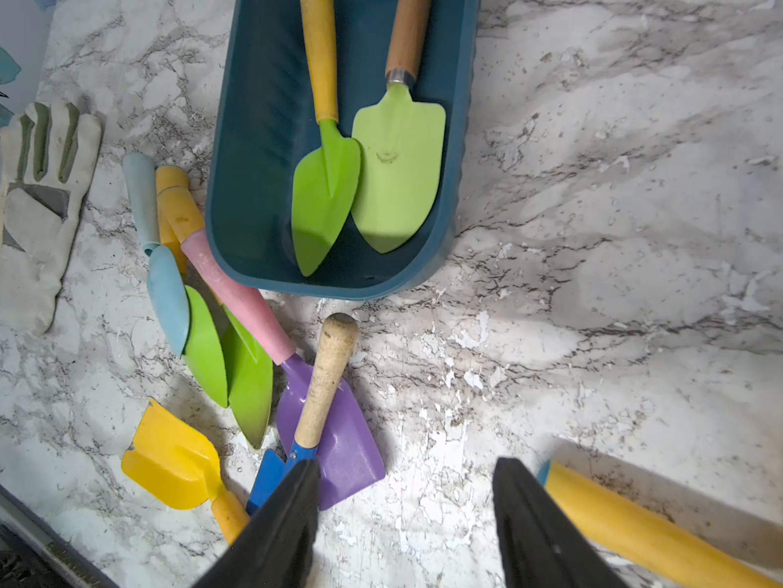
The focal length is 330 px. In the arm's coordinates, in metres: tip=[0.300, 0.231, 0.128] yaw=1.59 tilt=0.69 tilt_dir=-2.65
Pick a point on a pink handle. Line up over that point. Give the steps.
Pink handle: at (243, 300)
Spot straight below the gripper: (467, 407)
Error right in the picture ≈ -0.138 m
Error up in the picture ≈ 0.062 m
Picture right, in the arm's axes = (cos(yaw), sin(yaw)) = (cos(1.59), sin(1.59)) = (-0.019, 1.000)
Picture up, in the arm's axes = (-sin(yaw), cos(yaw)) = (-1.000, -0.019)
Move = error right · picture right + error up · picture up = -0.138 · (-0.019, 1.000) + 0.062 · (-1.000, -0.019) = (-0.059, -0.139) m
New position = tip + move = (0.300, 0.231) + (-0.059, -0.139) = (0.241, 0.092) m
Length of the move = √((-0.059)² + (-0.139)²) = 0.151 m
Lined up already (within 0.02 m)? 0.151 ≥ 0.02, so no
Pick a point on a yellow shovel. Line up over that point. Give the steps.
Yellow shovel: at (170, 458)
Spot straight below the gripper: (467, 407)
Error right in the picture ≈ -0.252 m
Error up in the picture ≈ -0.056 m
Picture right, in the arm's axes = (cos(yaw), sin(yaw)) = (cos(1.59), sin(1.59)) = (-0.019, 1.000)
Picture up, in the arm's axes = (-sin(yaw), cos(yaw)) = (-1.000, -0.019)
Move = error right · picture right + error up · picture up = -0.252 · (-0.019, 1.000) + (-0.056) · (-1.000, -0.019) = (0.061, -0.251) m
New position = tip + move = (0.300, 0.231) + (0.061, -0.251) = (0.361, -0.020) m
Length of the move = √(0.061² + (-0.251)²) = 0.258 m
Lined up already (within 0.02 m)? 0.258 ≥ 0.02, so no
